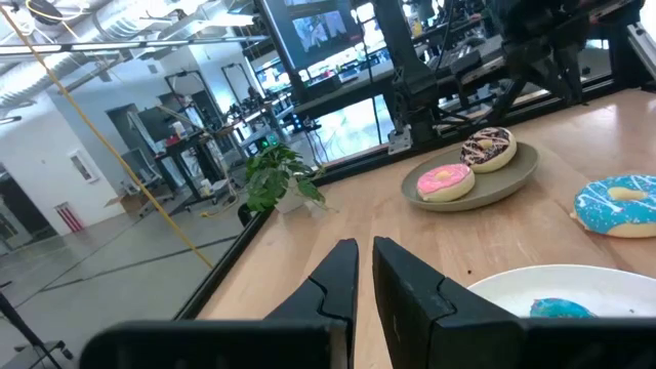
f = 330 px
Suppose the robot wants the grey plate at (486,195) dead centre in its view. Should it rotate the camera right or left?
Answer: right
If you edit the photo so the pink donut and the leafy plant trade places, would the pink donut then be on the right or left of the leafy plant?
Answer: left
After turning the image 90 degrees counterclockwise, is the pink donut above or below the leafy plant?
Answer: above
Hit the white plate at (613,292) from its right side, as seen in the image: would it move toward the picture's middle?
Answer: yes
